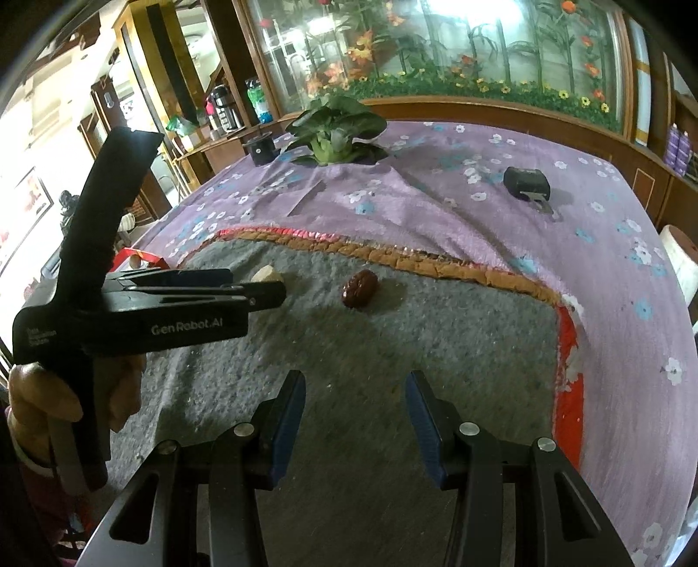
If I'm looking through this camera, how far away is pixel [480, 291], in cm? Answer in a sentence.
The range from the camera to pixel [480, 291] is 16 cm.
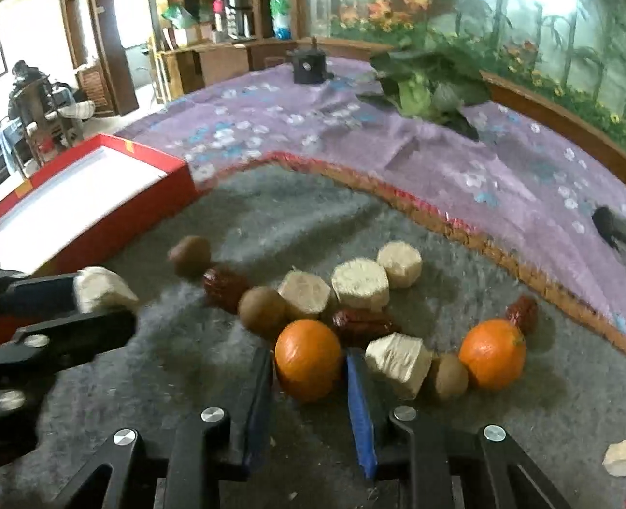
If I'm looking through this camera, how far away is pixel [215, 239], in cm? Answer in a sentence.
The range from the camera to pixel [215, 239] is 19 cm.
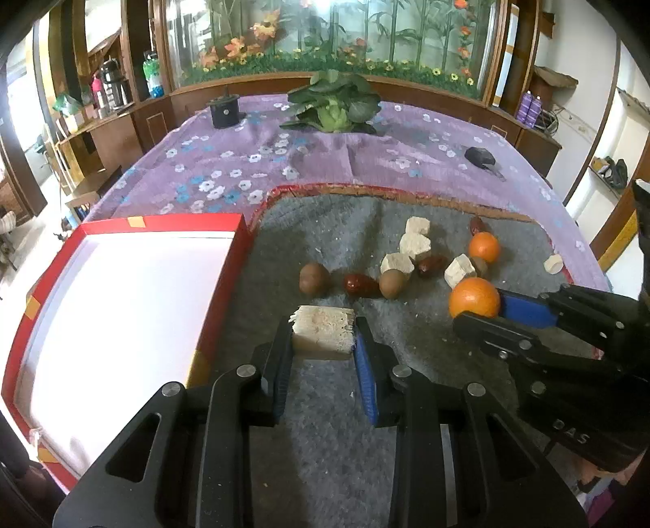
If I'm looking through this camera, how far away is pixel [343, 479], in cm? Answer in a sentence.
The range from the camera to pixel [343, 479] is 11 cm.
